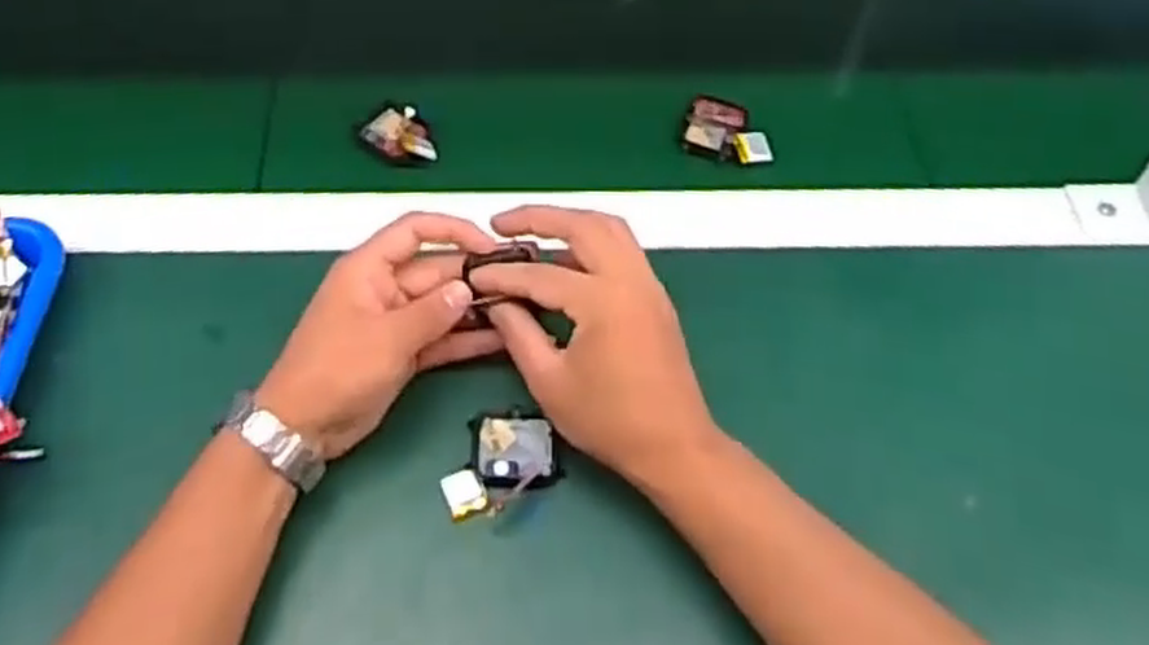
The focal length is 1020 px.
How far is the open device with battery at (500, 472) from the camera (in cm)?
52.2
